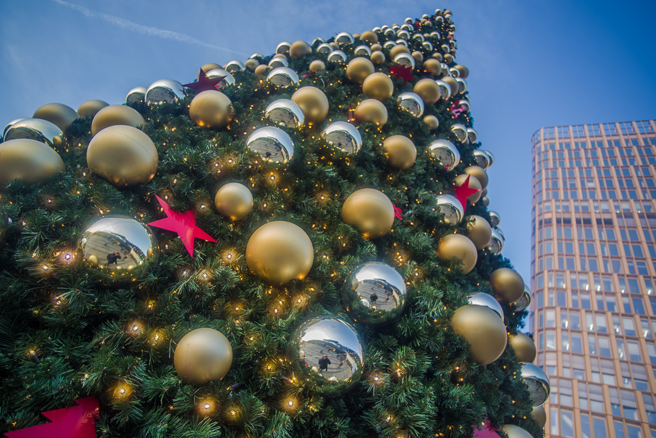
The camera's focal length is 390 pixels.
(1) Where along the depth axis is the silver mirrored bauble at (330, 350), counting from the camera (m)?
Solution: 1.03 meters
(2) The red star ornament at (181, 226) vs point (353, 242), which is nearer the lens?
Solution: The red star ornament at (181, 226)
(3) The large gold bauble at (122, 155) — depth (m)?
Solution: 1.23 meters
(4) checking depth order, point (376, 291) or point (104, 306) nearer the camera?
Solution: Point (104, 306)
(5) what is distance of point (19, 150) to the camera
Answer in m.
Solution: 1.21 meters
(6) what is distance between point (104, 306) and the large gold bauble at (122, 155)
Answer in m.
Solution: 0.48 meters
